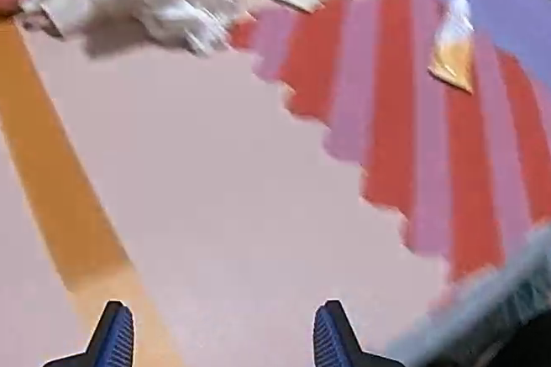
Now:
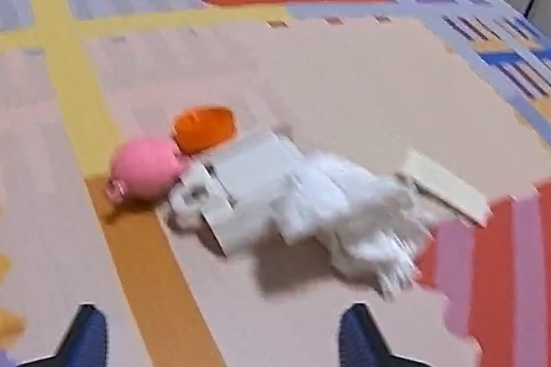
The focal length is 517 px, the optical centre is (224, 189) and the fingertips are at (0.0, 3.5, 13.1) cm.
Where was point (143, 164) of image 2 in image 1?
out of view
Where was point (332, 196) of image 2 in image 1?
out of view
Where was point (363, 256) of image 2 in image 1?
[167, 17]
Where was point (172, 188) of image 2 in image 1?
out of view
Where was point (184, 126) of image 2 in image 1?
out of view
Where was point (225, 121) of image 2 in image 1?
out of view
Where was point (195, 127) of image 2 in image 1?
out of view
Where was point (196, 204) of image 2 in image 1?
[40, 4]
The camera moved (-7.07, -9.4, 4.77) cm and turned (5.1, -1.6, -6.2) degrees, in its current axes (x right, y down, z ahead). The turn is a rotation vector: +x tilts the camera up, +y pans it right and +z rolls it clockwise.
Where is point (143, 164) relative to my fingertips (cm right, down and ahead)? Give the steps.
Same point in image 1: out of view, so can't triangulate
Depth ~ 21.7 cm
Right of the camera = (x - centre x) * depth / focal length = (143 - 224) * 21.7 / 517 = -3.4 cm
Down from the camera = (y - centre y) * depth / focal length = (164 - 189) * 21.7 / 517 = -1.0 cm
Offset = (right, down, depth) - fingertips = (-3.4, -1.0, 21.7) - (0.0, 3.5, 13.1) = (-3.4, -4.5, 8.6) cm
Would the fingertips close on that exact spot? no
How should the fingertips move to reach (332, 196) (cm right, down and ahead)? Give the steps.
Same point in image 1: out of view, so can't triangulate
Depth ~ 19.5 cm
Right of the camera = (x - centre x) * depth / focal length = (332 - 224) * 19.5 / 517 = 4.1 cm
Down from the camera = (y - centre y) * depth / focal length = (196 - 189) * 19.5 / 517 = 0.3 cm
Offset = (right, down, depth) - fingertips = (4.1, 0.3, 19.5) - (0.0, 3.5, 13.1) = (4.1, -3.2, 6.4) cm
Would the fingertips close on that exact spot? no
